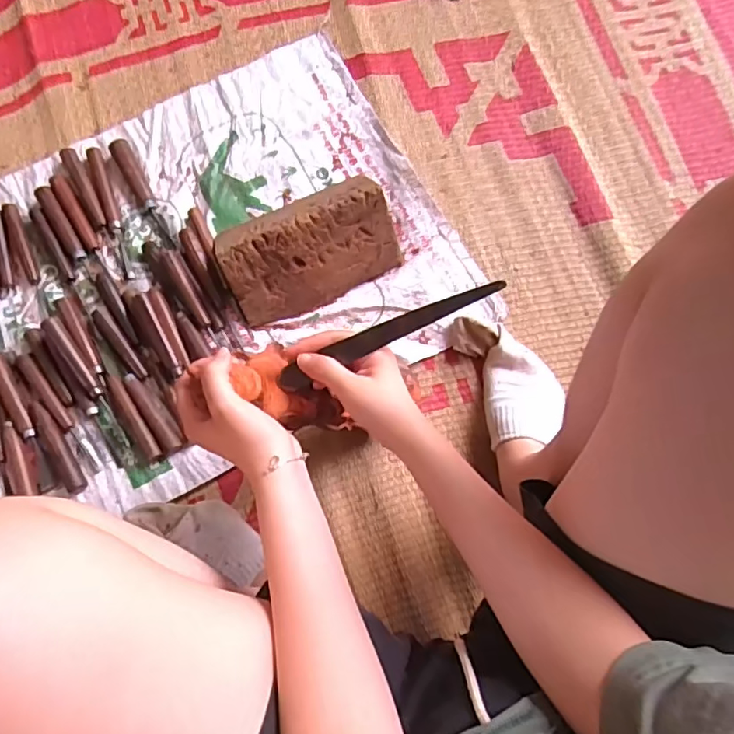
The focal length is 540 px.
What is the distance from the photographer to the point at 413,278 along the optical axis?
0.669 meters

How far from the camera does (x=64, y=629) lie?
26.7cm

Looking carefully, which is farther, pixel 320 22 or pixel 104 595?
pixel 320 22

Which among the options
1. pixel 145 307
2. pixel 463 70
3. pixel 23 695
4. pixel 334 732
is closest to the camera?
pixel 23 695

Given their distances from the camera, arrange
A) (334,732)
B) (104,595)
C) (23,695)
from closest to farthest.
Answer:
(23,695)
(104,595)
(334,732)

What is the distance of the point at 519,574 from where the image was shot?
1.166 ft

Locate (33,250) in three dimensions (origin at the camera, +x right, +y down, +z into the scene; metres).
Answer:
(-0.424, -0.148, 0.691)

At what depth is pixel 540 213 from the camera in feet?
2.272

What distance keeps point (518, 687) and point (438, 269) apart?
45.5cm

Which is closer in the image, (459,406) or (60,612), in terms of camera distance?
(60,612)

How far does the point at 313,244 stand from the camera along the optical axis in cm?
63.8

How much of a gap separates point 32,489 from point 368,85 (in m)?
0.661

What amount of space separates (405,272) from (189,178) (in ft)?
1.022

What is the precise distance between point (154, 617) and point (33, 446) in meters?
0.443

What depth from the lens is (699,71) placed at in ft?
2.369

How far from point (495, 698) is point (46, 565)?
284mm

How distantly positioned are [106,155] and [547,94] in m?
0.585

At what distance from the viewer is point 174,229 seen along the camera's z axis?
692 mm

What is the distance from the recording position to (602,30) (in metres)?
0.736

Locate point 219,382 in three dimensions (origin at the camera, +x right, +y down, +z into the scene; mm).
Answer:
(-108, 11, 399)

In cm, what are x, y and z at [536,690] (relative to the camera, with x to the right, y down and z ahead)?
(11.1, 21.1, 35.5)

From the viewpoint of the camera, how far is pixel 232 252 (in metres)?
0.620

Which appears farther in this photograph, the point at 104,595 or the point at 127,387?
the point at 127,387
